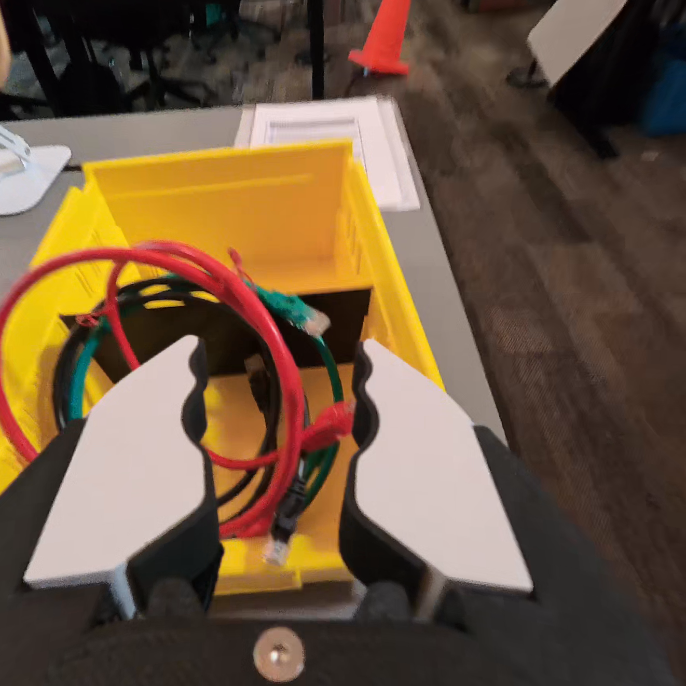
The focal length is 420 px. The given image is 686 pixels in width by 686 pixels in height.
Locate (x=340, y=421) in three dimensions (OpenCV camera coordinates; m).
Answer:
(-0.003, 0.037, 0.195)

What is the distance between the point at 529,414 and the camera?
1168mm

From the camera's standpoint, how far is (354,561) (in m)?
0.075

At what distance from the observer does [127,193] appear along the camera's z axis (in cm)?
32.5

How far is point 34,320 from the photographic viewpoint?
216 mm

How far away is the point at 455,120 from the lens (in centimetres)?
235.8

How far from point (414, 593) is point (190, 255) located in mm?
154

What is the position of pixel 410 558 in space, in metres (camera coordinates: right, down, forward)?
(0.010, 0.034, 0.066)

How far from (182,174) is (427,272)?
0.225 metres

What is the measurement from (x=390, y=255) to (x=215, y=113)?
534 millimetres

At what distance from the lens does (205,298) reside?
257mm

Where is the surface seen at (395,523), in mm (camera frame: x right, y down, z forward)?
(8, 31, 72)

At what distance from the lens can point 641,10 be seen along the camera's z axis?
189.1 centimetres

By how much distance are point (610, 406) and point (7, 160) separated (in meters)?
1.390

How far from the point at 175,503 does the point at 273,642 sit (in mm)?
29

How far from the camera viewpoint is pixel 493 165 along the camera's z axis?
2035mm

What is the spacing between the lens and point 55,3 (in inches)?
56.05
